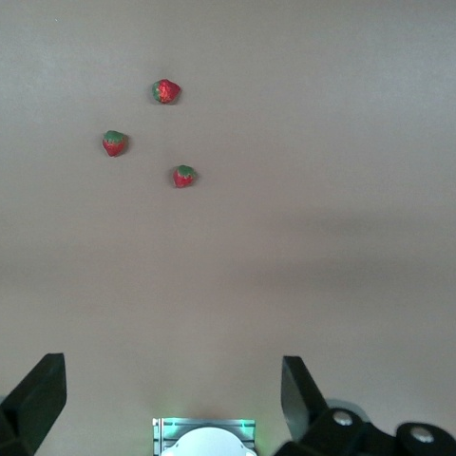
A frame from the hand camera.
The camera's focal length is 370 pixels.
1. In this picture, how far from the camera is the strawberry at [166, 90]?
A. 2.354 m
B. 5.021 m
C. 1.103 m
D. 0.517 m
D. 0.517 m
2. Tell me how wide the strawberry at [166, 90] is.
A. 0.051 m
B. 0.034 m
B. 0.034 m
